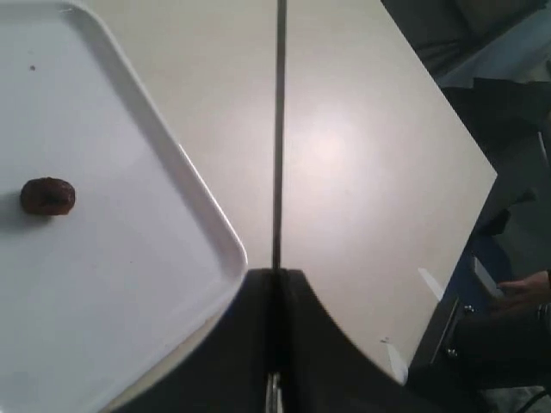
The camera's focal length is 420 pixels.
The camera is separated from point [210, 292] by 307 millimeters.
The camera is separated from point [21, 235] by 246 millimeters.
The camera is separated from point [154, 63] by 368 millimeters.
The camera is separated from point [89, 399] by 233 millimeters.
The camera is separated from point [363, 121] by 556 millimeters.
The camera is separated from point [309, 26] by 572 millimeters.
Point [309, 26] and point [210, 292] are 405 millimeters apart.
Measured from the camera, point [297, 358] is 75 millimeters away.
